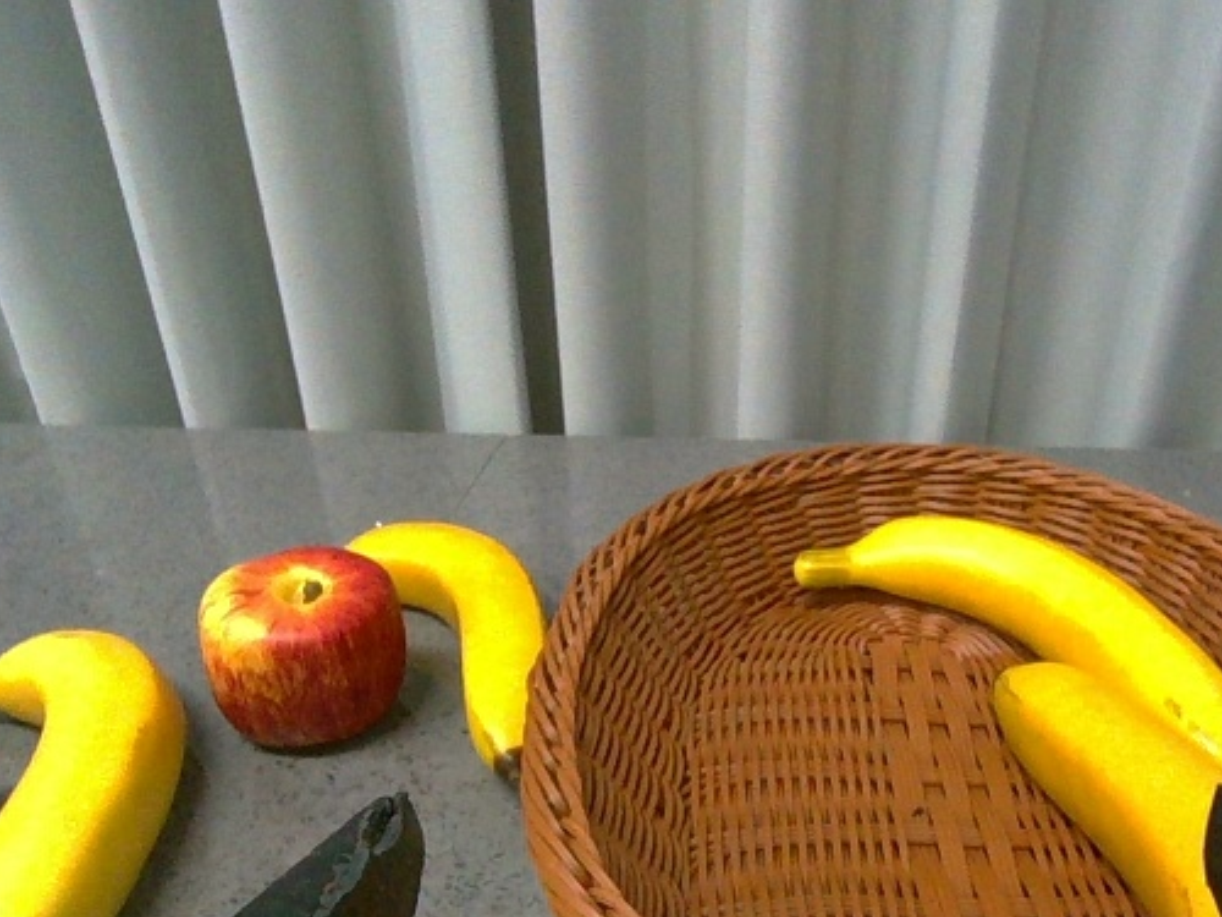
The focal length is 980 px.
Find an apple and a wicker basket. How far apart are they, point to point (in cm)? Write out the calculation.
Apple: pixel (299, 622), depth ~ 33.8 cm
Wicker basket: pixel (805, 864), depth ~ 29.5 cm
Gap across the image ~ 18.6 cm
Depth gap = 33.8 - 29.5 = 4.3 cm
Straight-line distance = sqrt(gap across the image**2 + depth gap**2) = sqrt(18.6**2 + 4.3**2) = 19.1 cm
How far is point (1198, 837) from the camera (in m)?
0.25
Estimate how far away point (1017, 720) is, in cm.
32.2
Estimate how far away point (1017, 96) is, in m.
0.55
